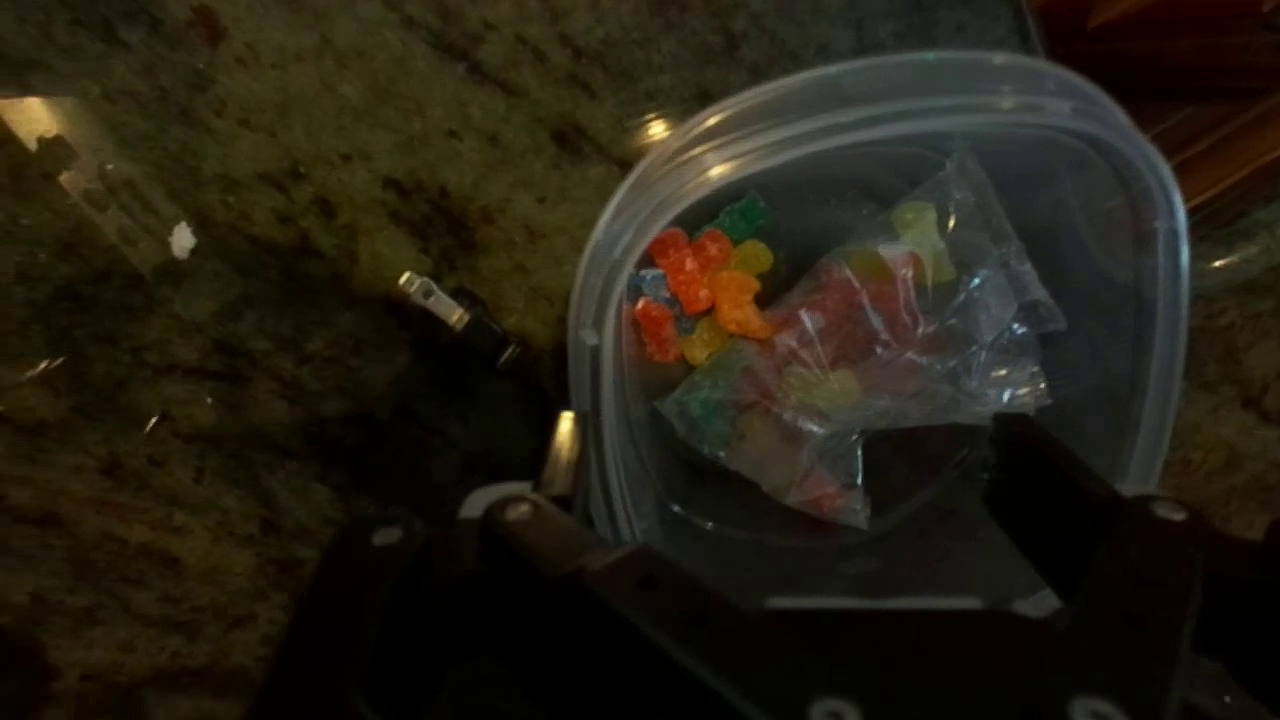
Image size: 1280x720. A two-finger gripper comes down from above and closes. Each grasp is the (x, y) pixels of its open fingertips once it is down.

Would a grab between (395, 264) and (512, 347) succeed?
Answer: No

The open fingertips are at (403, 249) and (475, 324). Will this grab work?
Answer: No

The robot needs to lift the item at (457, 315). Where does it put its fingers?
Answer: [[441, 369], [472, 240]]

